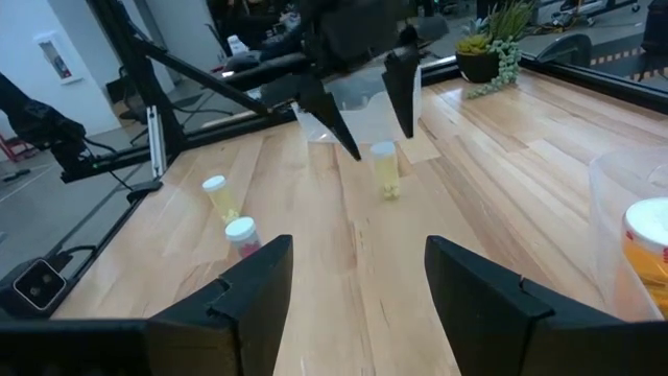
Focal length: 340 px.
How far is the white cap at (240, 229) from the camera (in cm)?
30.6
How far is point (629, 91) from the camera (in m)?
0.432
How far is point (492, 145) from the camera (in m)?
0.428
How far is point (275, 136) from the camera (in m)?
0.663
